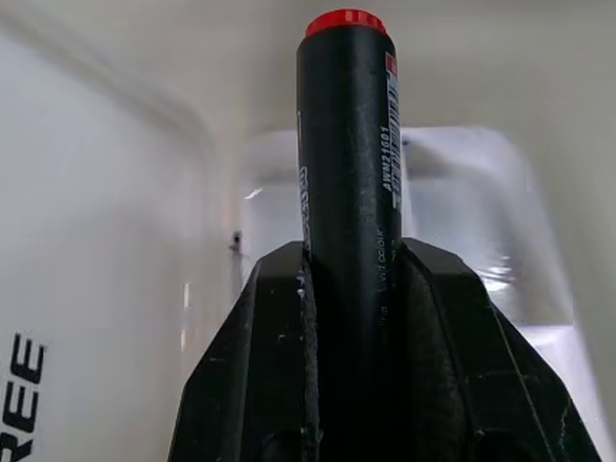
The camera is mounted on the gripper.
Quick one: depth of the spot at pixel (361,264) (millimeters)? Tell me briefly.
Answer:
Its depth is about 86 millimetres.
Which is at less depth: the spot at pixel (89,254) or the red marker seen at (347,143)? Tell me briefly.
Answer:
The red marker seen at (347,143) sits closer.
In this picture, how far from the camera is the spot at pixel (235,184) (millimeters)? Tell me briefly.
Answer:
Its depth is about 172 millimetres.
If you measured straight from the red marker seen at (347,143) to the spot at pixel (235,184) with a ruler, what would you get (millimeters)? Tell me briefly.
Answer:
Roughly 85 millimetres.
which is nearer, the spot at pixel (444,166) or the spot at pixel (341,46)
Tell me briefly.
Answer:
It looks like the spot at pixel (341,46) is nearer.
The spot at pixel (475,231) — depth (millimeters)? Tell me briefly.
Answer:
About 173 millimetres from the camera.
Is it more than 130 millimetres from the camera to the spot at pixel (340,238)? Yes or no?
Answer:
No.
